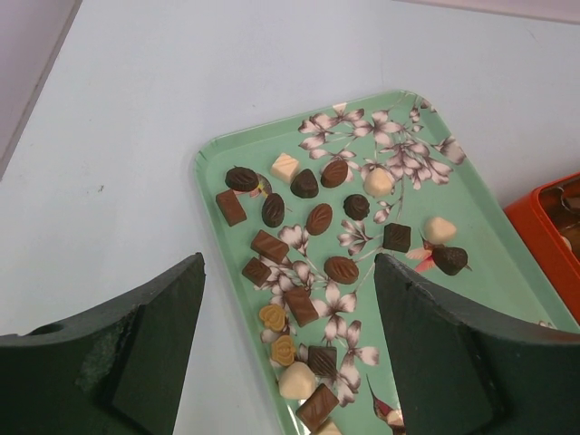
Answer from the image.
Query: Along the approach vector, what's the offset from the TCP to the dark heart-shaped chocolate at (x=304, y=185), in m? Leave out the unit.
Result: 0.190
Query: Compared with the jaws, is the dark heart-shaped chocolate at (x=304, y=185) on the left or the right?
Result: right
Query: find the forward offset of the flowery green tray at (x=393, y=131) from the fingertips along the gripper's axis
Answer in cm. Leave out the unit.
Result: 28.3
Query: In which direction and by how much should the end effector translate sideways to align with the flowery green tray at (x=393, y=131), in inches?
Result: right 5.1
